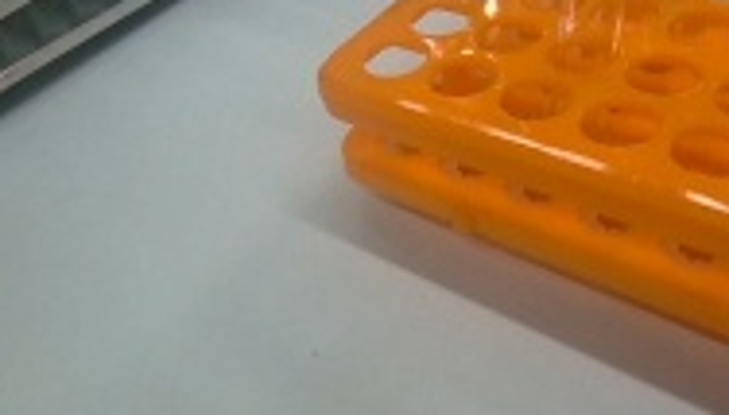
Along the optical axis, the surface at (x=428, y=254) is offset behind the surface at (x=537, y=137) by 0.045 m.
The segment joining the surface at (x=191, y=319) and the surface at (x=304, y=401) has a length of 0.048 m.
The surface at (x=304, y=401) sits 0.216 m from the camera.
